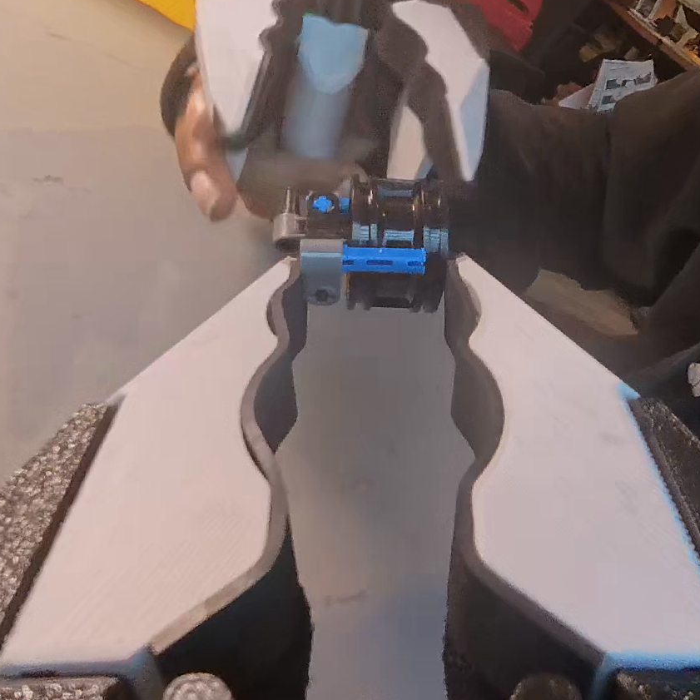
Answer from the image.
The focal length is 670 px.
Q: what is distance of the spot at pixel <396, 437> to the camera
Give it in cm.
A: 27.4 cm
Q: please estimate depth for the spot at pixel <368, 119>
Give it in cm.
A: 27.0 cm
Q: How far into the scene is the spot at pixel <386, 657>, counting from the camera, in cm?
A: 20.4 cm
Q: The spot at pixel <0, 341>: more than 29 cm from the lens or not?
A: nope
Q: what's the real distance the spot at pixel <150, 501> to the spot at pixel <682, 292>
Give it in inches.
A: 11.8 in
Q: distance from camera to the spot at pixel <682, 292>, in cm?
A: 31.4 cm
